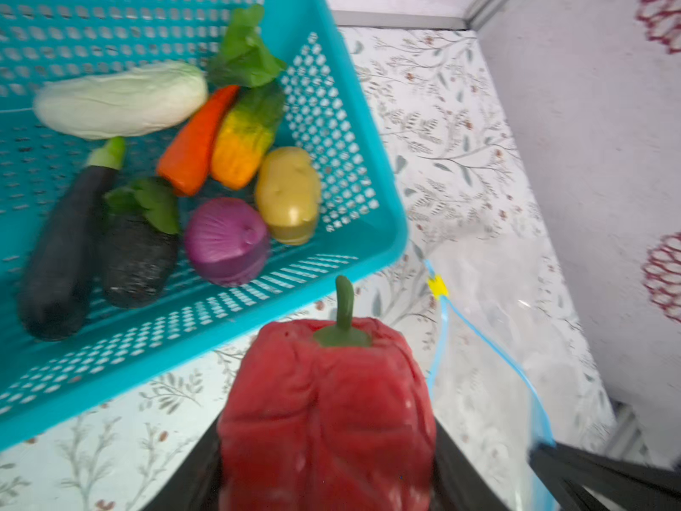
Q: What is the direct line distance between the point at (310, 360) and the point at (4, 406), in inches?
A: About 7.6 in.
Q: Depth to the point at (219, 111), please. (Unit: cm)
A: About 26.9 cm.
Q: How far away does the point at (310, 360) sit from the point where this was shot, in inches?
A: About 2.9 in.
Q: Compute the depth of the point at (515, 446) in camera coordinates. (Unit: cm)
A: About 42.0 cm.
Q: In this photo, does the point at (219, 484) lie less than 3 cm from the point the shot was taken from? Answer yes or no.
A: No.
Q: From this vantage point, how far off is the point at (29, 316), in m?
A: About 0.183 m.
